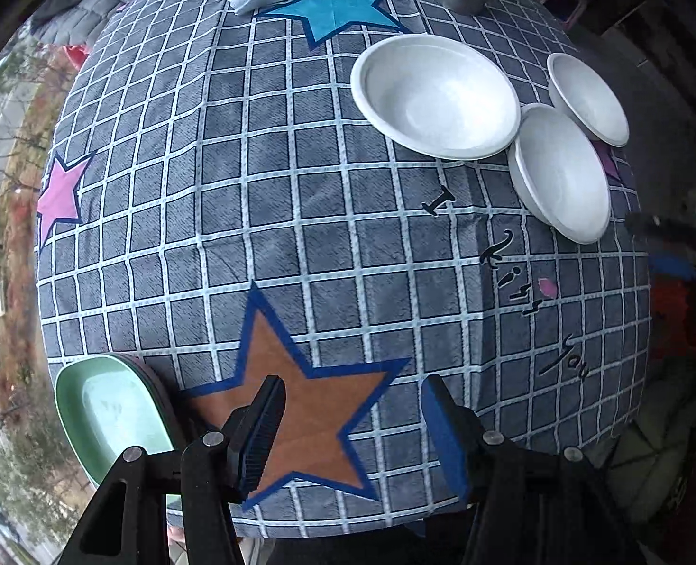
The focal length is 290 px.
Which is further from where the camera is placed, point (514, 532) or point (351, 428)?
point (351, 428)

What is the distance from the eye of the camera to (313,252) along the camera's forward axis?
0.213 m

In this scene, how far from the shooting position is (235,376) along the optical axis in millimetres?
206

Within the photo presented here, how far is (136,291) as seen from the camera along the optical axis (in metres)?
0.202

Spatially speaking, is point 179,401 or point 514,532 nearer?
point 514,532

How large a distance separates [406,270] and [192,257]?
0.167 metres

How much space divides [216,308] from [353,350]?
10.9 cm

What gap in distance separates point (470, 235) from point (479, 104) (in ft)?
0.402

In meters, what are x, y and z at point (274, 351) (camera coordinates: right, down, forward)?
(-0.055, 0.051, 0.209)

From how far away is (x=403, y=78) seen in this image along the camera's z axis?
0.682 ft

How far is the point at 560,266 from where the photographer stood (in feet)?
0.751

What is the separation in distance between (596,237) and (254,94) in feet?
1.134

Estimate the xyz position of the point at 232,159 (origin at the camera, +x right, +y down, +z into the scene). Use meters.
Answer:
(-0.094, -0.102, 0.211)

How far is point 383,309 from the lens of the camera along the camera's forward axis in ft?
0.708

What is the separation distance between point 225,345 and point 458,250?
19.8 cm

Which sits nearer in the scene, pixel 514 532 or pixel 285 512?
pixel 514 532

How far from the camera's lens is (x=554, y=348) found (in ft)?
0.742

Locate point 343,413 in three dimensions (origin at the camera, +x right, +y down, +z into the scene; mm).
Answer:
(-4, 101, 211)

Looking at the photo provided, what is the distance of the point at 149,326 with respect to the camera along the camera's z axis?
20.2 centimetres

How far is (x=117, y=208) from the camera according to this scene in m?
0.202
